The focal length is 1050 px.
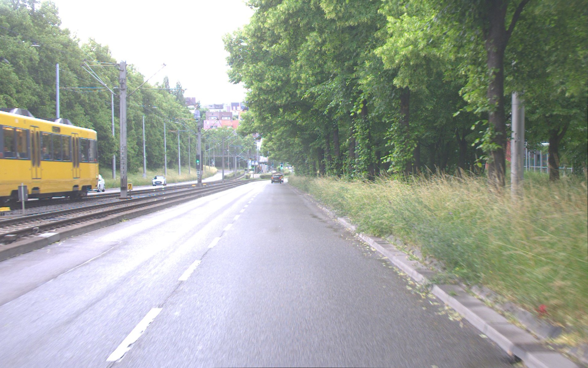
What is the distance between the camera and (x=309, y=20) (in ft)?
88.9

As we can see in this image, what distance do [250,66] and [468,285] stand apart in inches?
1475

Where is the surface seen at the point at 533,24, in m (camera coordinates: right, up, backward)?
(4.61, 2.95, -20.01)

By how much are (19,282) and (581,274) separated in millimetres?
7545

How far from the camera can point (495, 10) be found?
1674cm

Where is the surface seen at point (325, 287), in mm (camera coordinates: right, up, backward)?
(423, -1366, -13485)

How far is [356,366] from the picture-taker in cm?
820

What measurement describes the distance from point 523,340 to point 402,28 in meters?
15.4

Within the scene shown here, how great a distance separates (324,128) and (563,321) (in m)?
61.1

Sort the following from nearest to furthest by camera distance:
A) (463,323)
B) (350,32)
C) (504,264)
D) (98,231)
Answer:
(463,323) < (504,264) < (98,231) < (350,32)

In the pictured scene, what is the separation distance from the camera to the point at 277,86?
153 ft

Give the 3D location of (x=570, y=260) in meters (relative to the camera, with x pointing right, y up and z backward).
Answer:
(2.34, -0.67, -8.82)

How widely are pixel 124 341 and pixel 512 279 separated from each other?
4.15 metres

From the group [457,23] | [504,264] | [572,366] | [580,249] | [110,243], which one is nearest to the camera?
[572,366]

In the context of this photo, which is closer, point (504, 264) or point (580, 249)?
point (580, 249)

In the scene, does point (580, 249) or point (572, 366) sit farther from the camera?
point (580, 249)

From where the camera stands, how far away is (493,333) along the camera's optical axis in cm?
946

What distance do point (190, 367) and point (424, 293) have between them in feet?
17.7

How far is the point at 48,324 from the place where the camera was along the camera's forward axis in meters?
10.1

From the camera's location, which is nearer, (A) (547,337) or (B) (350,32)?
(A) (547,337)

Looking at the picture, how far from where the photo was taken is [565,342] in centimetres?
843

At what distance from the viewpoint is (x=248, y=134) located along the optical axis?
2989 inches

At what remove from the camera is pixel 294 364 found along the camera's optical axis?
8176 mm
